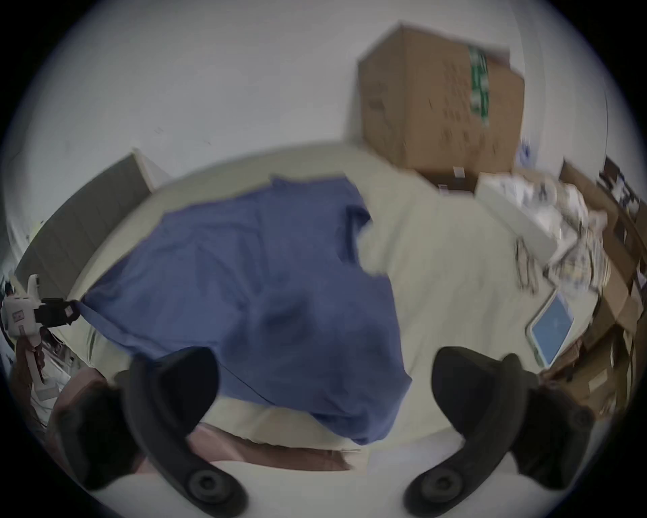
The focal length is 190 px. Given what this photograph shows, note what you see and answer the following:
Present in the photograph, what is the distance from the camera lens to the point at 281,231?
0.33m

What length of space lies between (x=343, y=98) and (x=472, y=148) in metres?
0.73

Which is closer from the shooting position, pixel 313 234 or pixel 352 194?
pixel 313 234

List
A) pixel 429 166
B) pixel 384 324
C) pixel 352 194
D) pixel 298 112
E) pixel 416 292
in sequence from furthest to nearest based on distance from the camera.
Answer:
pixel 298 112 → pixel 429 166 → pixel 352 194 → pixel 416 292 → pixel 384 324

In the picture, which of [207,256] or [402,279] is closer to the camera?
[402,279]

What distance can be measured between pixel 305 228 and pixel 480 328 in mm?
303

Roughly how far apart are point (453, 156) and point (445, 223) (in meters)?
0.36

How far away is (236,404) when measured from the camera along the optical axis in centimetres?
15.4

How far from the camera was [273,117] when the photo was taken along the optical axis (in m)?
0.85

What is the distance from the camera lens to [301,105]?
81.6 cm

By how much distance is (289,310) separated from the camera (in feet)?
0.74

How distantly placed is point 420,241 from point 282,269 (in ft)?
0.74

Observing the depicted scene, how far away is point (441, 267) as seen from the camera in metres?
0.25

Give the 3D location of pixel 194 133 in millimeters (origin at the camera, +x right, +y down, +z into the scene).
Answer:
(-781, -766, 824)

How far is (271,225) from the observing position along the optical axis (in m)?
0.34

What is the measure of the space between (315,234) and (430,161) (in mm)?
484

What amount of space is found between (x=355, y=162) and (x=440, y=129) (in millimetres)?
312

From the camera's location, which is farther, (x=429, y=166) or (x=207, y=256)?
(x=429, y=166)

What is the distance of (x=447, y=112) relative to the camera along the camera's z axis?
0.38 meters

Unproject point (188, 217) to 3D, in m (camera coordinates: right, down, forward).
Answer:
(-0.352, -0.109, 0.414)

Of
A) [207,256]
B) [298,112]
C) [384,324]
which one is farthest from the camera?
[298,112]

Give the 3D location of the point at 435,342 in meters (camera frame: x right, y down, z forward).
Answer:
(0.125, 0.092, 0.176)

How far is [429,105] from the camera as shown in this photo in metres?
0.37
